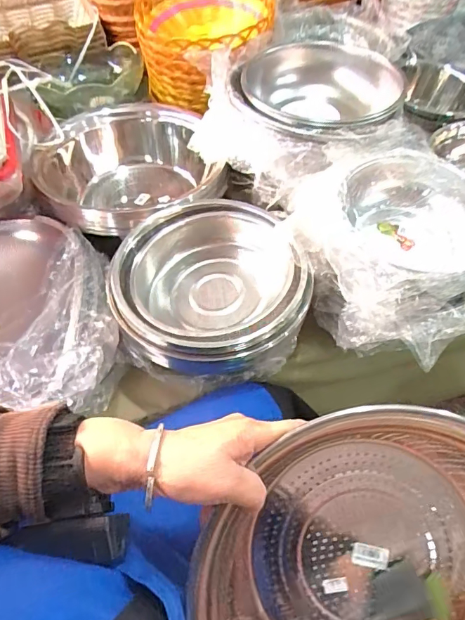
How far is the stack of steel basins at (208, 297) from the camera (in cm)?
60.8
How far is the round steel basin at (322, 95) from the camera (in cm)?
78.2
